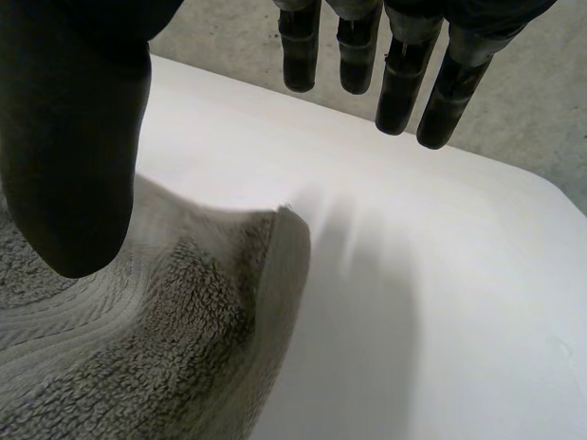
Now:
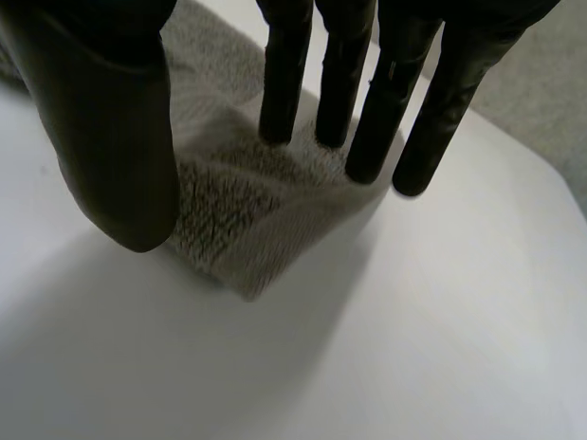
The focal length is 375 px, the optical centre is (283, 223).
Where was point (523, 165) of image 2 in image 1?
[508, 188]
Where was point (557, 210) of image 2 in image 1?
[566, 236]
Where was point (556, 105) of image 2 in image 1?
[520, 113]
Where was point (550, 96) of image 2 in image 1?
[511, 105]
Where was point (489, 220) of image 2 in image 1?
[488, 292]
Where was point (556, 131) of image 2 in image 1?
[530, 138]
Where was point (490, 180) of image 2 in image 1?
[475, 226]
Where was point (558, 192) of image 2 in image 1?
[558, 208]
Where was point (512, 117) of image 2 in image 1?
[478, 136]
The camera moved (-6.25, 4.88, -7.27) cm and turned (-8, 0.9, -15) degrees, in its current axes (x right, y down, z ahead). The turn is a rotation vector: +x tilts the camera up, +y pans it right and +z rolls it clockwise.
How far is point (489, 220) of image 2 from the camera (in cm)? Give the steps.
Same point in image 1: (488, 292)
Lens distortion: small
Without the rotation = (488, 292) rotated by (8, -0.9, 15) degrees = (458, 287)
Parallax in y = 287 − 220 = 67 px
Pixels from centre = 287 − 223 = 64 px
Depth = (focal length × move down − pixels from centre × move ahead) / parallax = (375 × 4.88 − 64 × (-7.27)) / 67 = (1830 − (-465.28)) / 67 = 2295.28 / 67 = 34.3 cm
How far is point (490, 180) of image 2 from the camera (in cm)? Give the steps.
Same point in image 1: (475, 226)
Lens distortion: small
Without the rotation = (475, 226) rotated by (8, -0.9, 15) degrees = (467, 223)
Parallax in y = 223 − 180 = 43 px
Pixels from centre = 223 − 223 = 0 px
Depth = (focal length × move down − pixels from centre × move ahead) / parallax = (375 × 4.88 − 0 × (-7.27)) / 43 = (1830 − 0) / 43 = 1830 / 43 = 42.6 cm
